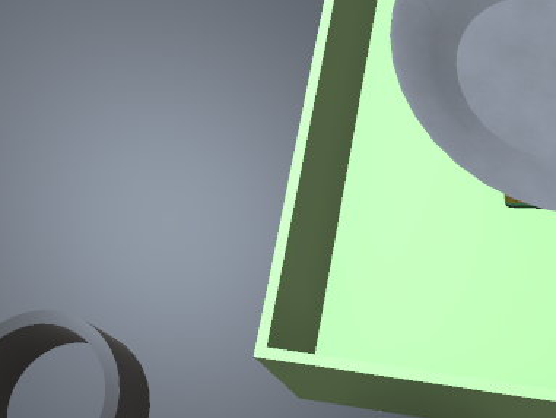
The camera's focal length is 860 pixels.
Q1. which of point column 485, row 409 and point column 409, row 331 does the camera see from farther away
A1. Point column 409, row 331.

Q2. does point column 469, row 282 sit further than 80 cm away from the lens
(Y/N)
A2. N.

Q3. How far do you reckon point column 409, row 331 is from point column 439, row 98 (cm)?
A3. 13.9 cm.

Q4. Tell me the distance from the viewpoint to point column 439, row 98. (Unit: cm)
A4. 39.5 cm.

